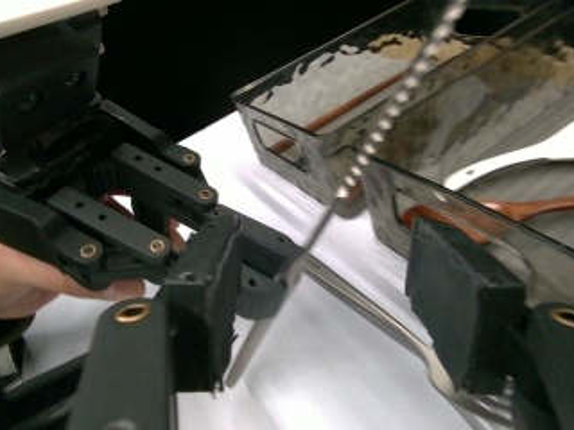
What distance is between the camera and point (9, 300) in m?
0.186

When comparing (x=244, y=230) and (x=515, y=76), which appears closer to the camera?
(x=244, y=230)

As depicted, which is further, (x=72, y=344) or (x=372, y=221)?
(x=72, y=344)

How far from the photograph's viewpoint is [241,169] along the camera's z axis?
1.370 ft

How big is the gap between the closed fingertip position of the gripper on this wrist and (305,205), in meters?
0.225

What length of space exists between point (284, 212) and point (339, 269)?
89 millimetres

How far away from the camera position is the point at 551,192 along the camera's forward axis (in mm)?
259

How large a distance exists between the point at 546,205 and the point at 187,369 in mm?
241

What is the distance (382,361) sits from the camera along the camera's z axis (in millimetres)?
211

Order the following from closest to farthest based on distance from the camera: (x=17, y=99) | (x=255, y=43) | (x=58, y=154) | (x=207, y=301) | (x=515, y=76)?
(x=207, y=301) → (x=17, y=99) → (x=58, y=154) → (x=515, y=76) → (x=255, y=43)

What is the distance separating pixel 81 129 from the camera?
164 mm

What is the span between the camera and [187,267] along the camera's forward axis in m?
0.075

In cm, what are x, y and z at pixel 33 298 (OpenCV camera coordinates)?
(-12.7, 4.2, 19.5)

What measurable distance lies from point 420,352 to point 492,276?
0.153m

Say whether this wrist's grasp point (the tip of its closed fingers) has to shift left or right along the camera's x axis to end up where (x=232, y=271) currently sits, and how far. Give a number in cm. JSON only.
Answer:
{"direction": "left", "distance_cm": 2.1}

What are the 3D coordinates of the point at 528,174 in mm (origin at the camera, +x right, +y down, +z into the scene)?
(173, -29, 277)

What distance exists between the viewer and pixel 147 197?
0.578 feet

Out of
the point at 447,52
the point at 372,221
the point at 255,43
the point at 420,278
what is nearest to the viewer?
the point at 420,278

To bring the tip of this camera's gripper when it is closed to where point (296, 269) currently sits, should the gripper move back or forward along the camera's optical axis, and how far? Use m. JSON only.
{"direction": "forward", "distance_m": 0.039}

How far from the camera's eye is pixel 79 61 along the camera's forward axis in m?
0.146

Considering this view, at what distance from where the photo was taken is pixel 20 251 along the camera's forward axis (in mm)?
160

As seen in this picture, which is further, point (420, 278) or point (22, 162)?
point (22, 162)

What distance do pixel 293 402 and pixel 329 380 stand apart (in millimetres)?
22

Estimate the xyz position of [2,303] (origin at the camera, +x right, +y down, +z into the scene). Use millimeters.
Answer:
(-139, 43, 189)

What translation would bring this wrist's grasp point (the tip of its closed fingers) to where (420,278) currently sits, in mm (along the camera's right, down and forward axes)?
(23, 9, -19)

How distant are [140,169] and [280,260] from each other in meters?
0.072

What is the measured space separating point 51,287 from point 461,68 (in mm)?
298
